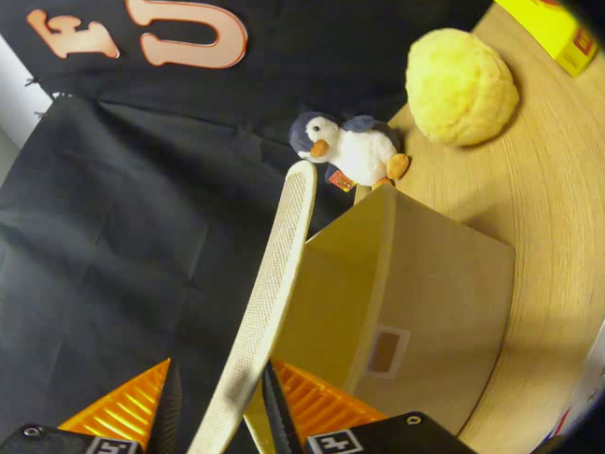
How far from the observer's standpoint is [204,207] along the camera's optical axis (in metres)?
0.953

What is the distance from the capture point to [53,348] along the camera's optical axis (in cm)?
69.1

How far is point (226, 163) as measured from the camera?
3.227 ft

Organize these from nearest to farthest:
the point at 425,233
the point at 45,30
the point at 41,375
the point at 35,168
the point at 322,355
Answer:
the point at 425,233 → the point at 322,355 → the point at 45,30 → the point at 41,375 → the point at 35,168

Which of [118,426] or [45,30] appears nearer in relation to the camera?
[118,426]

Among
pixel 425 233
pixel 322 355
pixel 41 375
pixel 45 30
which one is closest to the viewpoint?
pixel 425 233

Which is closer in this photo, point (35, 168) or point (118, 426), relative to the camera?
point (118, 426)

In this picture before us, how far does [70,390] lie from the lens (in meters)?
0.665

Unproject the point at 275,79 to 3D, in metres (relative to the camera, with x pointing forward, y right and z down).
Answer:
(0.731, -0.045, -0.446)

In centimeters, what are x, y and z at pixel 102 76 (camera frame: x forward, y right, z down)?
(75.7, -62.9, -61.0)

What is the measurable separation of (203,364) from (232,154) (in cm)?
79.3

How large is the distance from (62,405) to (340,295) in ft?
3.497

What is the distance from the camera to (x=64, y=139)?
0.885 metres

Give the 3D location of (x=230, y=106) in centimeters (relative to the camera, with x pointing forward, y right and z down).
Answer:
(88.9, -20.8, -44.4)

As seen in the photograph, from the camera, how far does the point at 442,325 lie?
0.628ft

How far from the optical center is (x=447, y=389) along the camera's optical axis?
0.606 ft

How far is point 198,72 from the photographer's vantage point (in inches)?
28.72

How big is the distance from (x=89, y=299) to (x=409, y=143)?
1.011 m

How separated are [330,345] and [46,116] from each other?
1.412m

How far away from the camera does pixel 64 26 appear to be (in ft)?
1.593

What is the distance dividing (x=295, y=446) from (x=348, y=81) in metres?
0.790

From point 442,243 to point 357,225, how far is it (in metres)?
0.090

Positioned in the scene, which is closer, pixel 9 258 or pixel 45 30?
pixel 45 30
